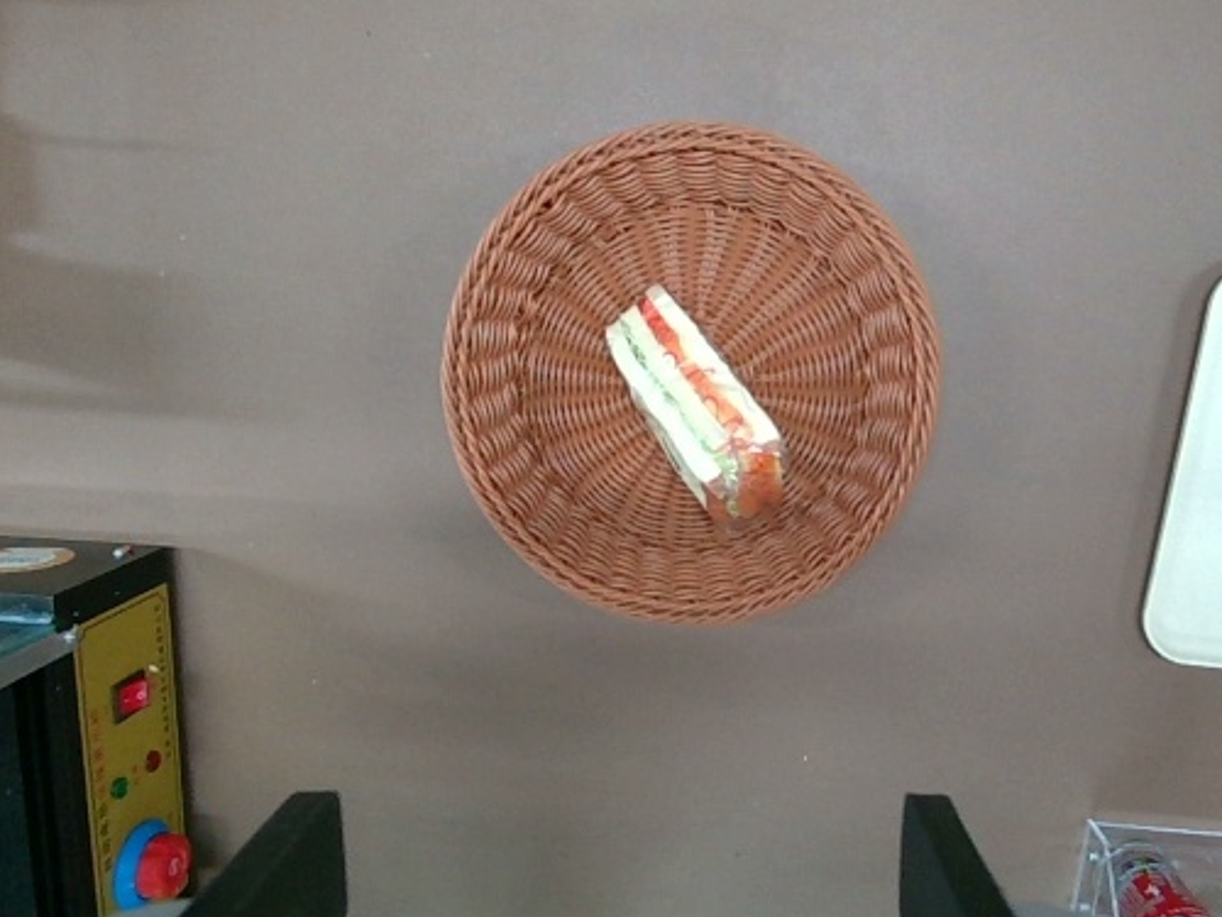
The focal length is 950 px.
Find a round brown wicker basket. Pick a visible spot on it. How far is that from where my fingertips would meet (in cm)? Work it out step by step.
Where the fingertips would meet: pixel (630, 808), depth ≈ 16.3 cm
Round brown wicker basket: pixel (783, 260), depth ≈ 58.2 cm
Forward = object depth - fingertip depth = 58.2 - 16.3 = 41.9 cm
Right of the fingertips ≈ 6.3 cm
Down from the fingertips ≈ -20.2 cm
Total distance = √(forward² + right² + down²) = √(41.9² + 6.3² + (-20.2)²) = 46.9 cm
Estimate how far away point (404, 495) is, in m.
0.636
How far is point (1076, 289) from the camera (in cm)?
59.0
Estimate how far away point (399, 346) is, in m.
0.615
